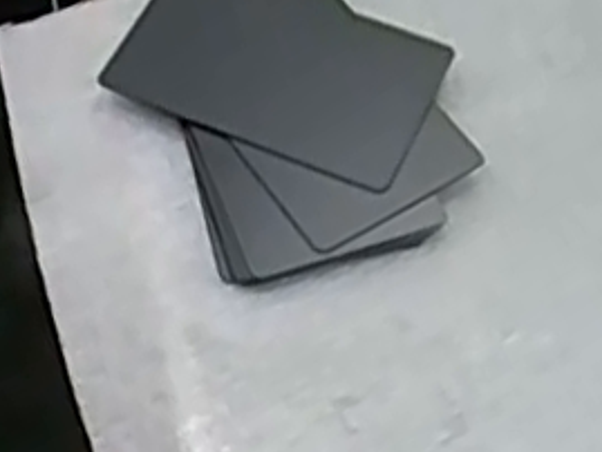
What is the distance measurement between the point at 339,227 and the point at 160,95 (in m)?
0.064

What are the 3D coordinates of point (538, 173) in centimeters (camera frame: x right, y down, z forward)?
(6.3, -1.4, 35.3)

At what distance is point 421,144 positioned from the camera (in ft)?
1.158

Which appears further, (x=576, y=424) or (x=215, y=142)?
(x=215, y=142)

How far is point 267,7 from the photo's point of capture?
14.98 inches

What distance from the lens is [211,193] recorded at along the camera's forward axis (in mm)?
348

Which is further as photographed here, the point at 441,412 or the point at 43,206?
the point at 43,206

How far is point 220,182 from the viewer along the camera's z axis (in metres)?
0.349

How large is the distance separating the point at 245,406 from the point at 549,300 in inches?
3.13

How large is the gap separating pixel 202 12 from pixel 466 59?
0.076 meters

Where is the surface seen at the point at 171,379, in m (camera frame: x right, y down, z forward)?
(-0.032, 0.037, 0.325)

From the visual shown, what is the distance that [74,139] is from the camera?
360 millimetres

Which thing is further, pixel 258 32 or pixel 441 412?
pixel 258 32

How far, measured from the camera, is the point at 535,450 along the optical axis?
1.025 ft

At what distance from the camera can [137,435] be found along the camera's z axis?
1.061 feet

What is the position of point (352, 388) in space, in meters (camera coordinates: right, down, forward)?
(0.012, 0.039, 0.317)

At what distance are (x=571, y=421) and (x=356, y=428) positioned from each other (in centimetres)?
5.1

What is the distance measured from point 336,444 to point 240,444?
0.023 meters

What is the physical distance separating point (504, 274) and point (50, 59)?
13.9cm

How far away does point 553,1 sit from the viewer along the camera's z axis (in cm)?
38.7

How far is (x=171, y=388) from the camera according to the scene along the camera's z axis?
1.066 ft
